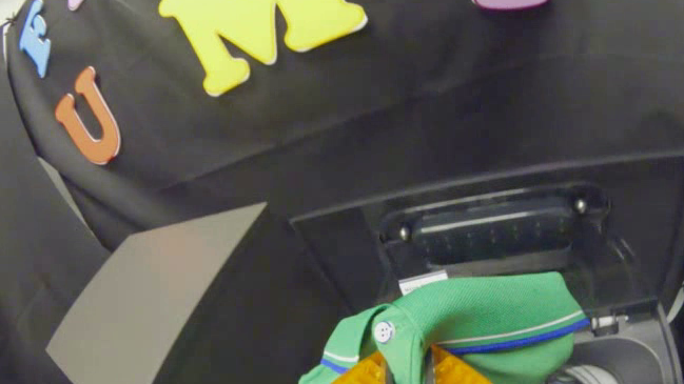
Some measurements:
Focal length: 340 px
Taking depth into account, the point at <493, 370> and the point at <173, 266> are 36.3cm apart.
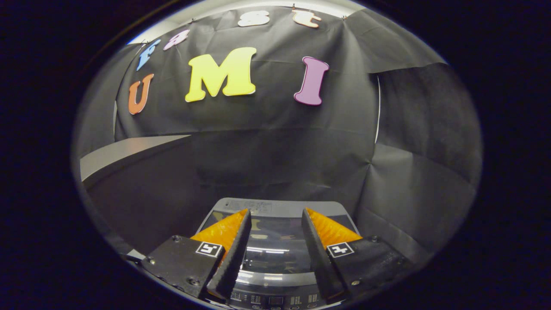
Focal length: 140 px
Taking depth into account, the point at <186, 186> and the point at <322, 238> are 36.3cm apart.
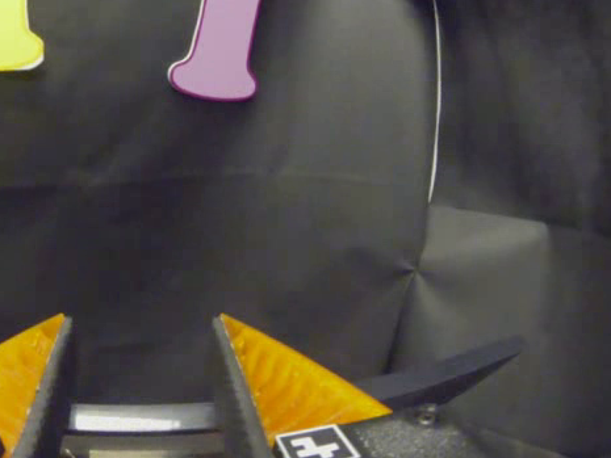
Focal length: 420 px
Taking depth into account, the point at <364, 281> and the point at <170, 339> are 35.4cm apart.
